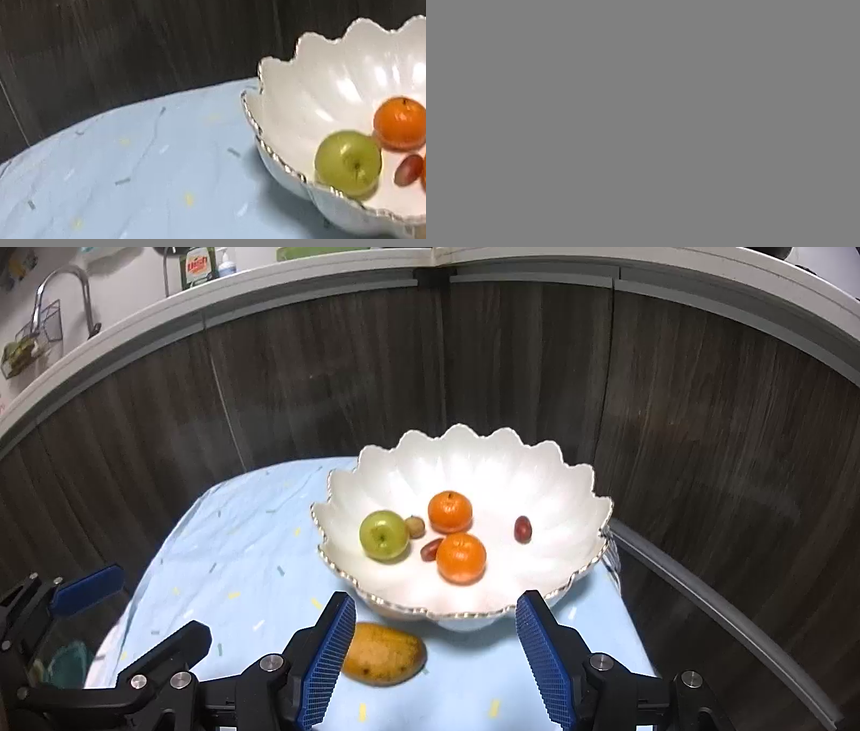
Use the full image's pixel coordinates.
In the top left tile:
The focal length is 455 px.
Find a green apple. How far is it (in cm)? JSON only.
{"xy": [348, 162], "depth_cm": 31.0}
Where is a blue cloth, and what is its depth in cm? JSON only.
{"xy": [125, 235], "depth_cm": 33.9}
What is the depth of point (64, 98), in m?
0.517
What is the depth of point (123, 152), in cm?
42.4
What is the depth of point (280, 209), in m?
0.344
